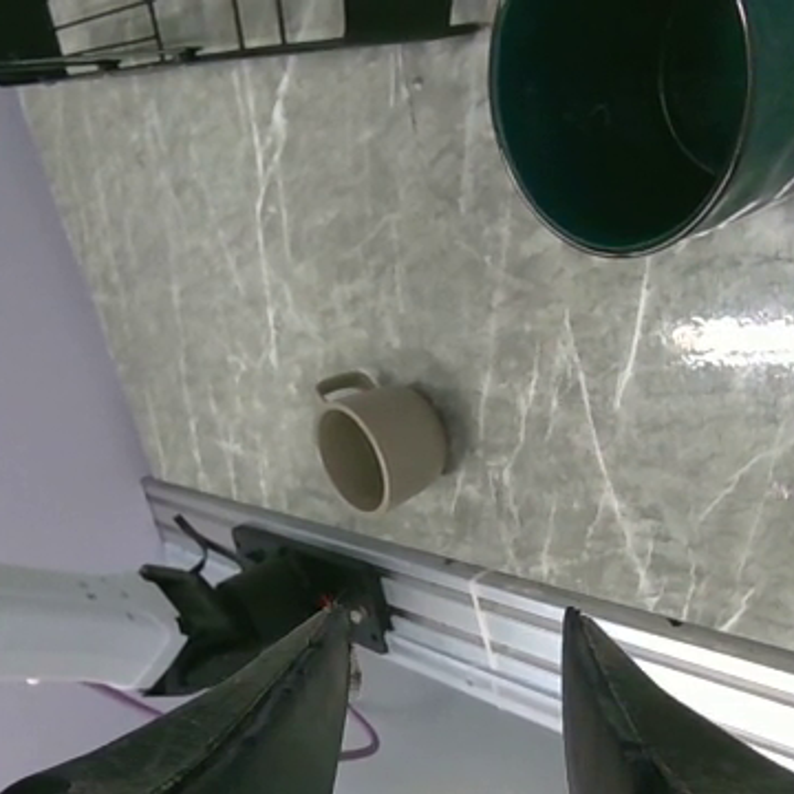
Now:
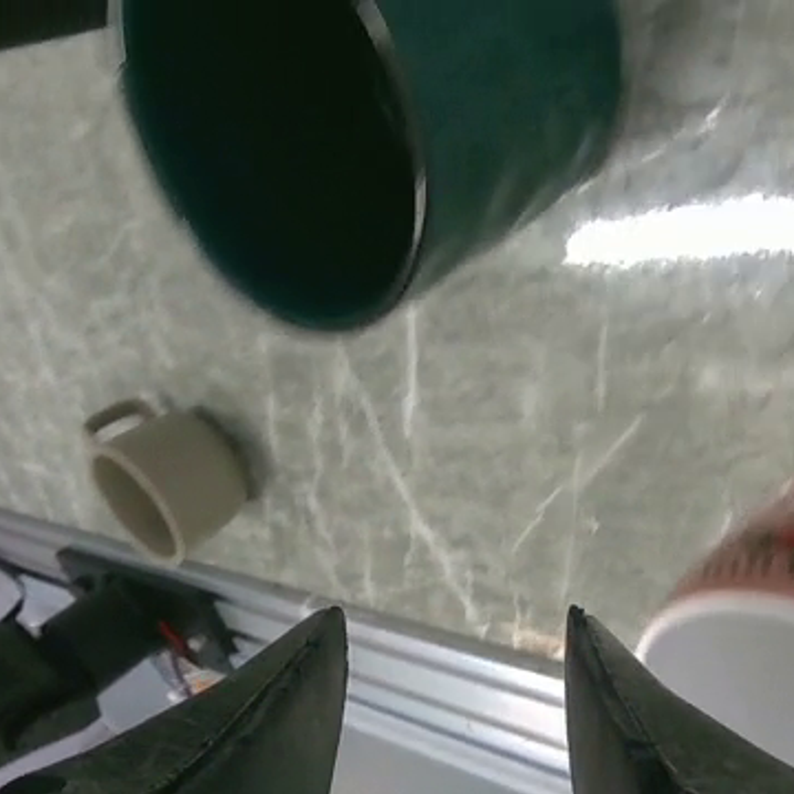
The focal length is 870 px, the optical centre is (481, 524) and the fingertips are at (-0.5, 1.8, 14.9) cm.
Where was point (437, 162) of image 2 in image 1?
[757, 115]
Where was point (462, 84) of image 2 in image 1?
[783, 57]
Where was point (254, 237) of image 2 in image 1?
[563, 185]
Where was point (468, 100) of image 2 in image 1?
[785, 70]
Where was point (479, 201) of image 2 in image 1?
[772, 155]
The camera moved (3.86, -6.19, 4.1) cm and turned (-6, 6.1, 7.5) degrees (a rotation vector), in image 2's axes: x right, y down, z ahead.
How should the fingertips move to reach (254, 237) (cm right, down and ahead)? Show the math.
In image 1: (563, 185)
Lens distortion: small
Without the rotation = (563, 185) rotated by (6, -6.1, -7.5) degrees = (419, 74)
Parallax in x = 419 - 254 = 165 px
Pixels from centre = 419 - 481 = -62 px
Depth = (focal length · move right - pixels from centre · move ahead) / parallax = (870 · 3.86 - (-62) · 4.1) / 165 = (3358.2 - (-254.2)) / 165 = 3612.4 / 165 = 21.9 cm
Right of the camera = (x - centre x) · depth / focal length = (254 - 481) · 21.9 / 870 = -5.7 cm
Down from the camera = (y - centre y) · depth / focal length = (237 - 524) · 21.9 / 870 = -7.2 cm
Offset = (right, down, depth) - fingertips = (-5.7, -7.2, 21.9) - (-0.5, 1.8, 14.9) = (-5.2, -9.0, 7.0) cm
Between the fingers? no
